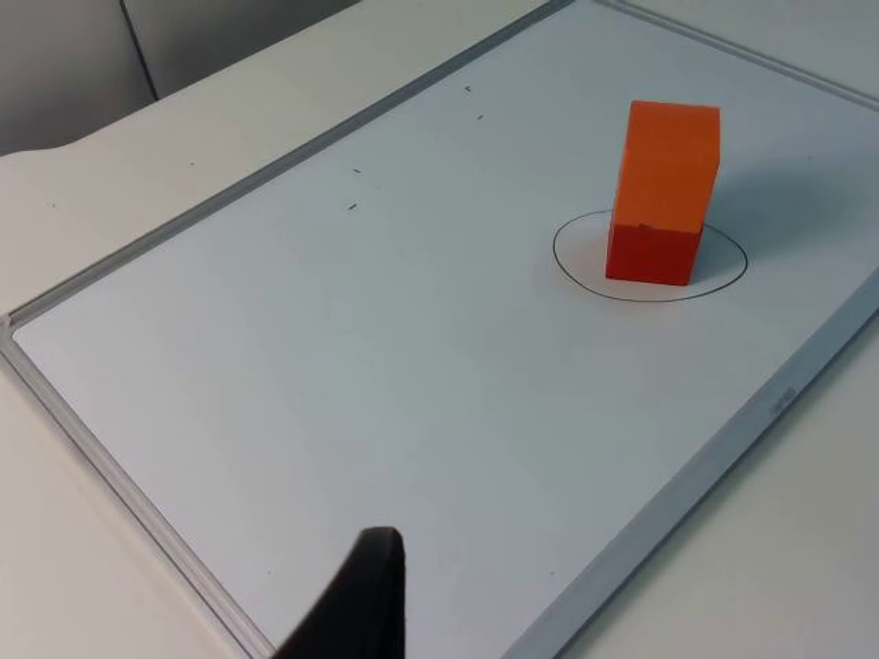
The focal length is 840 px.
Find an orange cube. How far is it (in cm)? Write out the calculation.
Location: (669, 165)
Endpoints: (650, 282), (679, 104)
Apparent size = √((679 - 650)² + (282 - 104)²) = 180 px
Real size ≈ 10.7 cm
Distance = focal length × real size / apparent size = 840 × 10.7 / 180 = 49.9 cm
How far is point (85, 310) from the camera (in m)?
0.550
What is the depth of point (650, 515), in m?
0.427
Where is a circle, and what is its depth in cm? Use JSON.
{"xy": [581, 239], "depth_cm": 56.1}
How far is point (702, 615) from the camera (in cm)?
39.4
